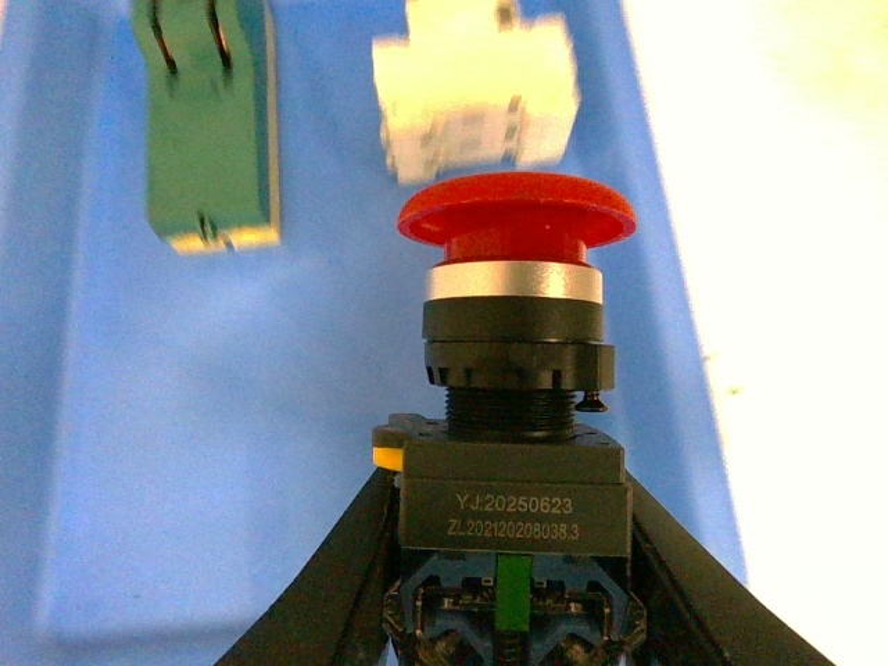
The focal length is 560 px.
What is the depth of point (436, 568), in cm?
7.5
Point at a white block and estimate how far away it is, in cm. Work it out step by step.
Pixel: (477, 99)
Endpoints: (377, 97), (576, 69)
Span in pixels = sqrt((576 - 377)^2 + (97 - 69)^2) = 201 px
Real span ≈ 7.5 cm
Distance from the camera = focal length * real span / span in pixels = 560 * 7.5 / 201 = 20.9 cm
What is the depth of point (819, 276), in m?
0.229
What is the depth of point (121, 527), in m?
0.199
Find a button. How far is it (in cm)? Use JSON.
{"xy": [518, 278], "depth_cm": 7.8}
